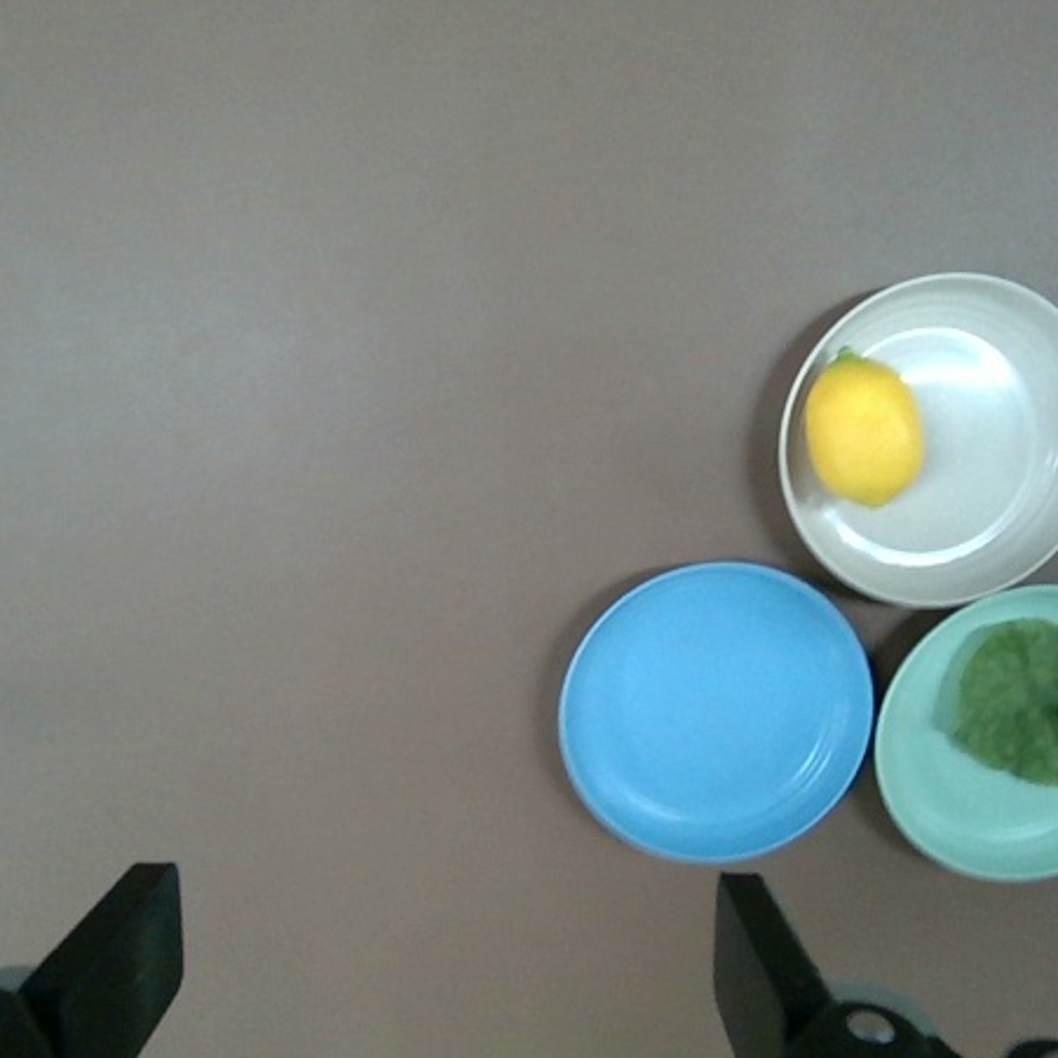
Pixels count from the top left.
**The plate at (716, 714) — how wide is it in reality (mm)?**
Approximately 199 mm

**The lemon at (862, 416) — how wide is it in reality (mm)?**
Approximately 62 mm

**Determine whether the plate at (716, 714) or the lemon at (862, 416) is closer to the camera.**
The lemon

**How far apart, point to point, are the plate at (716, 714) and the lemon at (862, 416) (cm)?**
Approximately 20.9 cm

